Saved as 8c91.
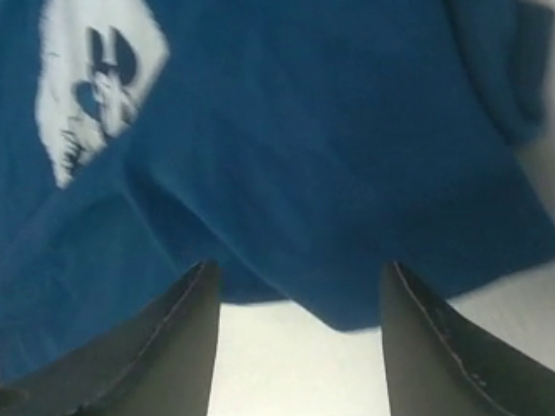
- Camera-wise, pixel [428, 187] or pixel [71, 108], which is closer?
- pixel [428, 187]
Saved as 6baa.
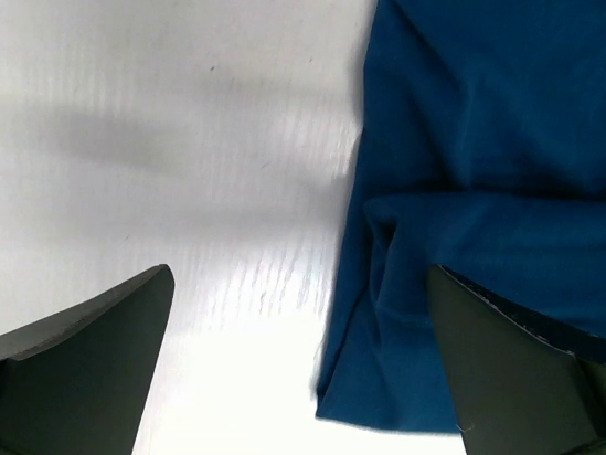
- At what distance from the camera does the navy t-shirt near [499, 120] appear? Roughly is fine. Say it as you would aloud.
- sixteen centimetres
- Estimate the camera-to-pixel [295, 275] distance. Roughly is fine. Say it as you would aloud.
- twenty centimetres
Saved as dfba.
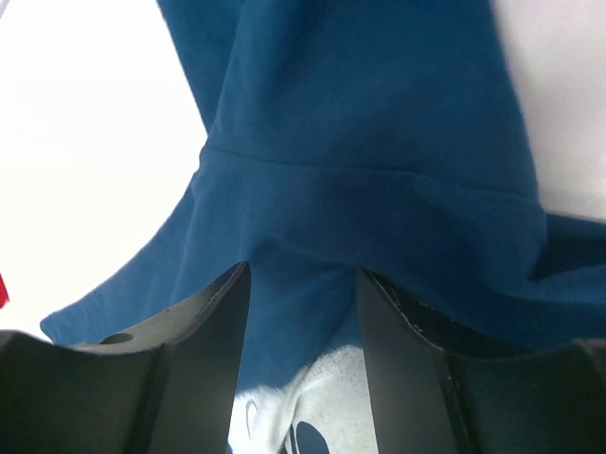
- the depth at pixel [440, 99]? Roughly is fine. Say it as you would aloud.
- twelve centimetres
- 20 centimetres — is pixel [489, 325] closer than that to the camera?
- yes
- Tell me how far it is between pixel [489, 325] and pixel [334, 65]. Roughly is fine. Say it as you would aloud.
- eleven centimetres
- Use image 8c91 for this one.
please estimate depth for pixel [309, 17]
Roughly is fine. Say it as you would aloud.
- twenty centimetres
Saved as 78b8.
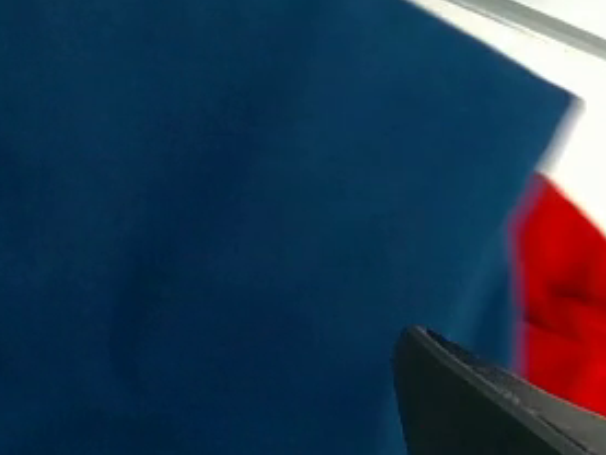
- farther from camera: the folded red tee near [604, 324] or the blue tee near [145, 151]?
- the folded red tee
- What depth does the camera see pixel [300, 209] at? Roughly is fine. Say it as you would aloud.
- eighteen centimetres
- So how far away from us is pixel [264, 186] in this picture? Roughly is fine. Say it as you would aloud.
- eighteen centimetres
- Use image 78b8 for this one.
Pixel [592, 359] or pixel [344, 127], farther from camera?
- pixel [592, 359]
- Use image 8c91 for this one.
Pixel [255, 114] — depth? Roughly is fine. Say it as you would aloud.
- twenty-two centimetres
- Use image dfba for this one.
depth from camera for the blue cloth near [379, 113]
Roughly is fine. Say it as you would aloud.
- thirteen centimetres
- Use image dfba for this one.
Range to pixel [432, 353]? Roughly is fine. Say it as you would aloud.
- six centimetres
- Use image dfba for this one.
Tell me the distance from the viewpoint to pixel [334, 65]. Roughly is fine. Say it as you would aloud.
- thirteen centimetres
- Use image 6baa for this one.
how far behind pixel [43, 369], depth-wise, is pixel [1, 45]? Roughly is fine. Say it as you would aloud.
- eight centimetres
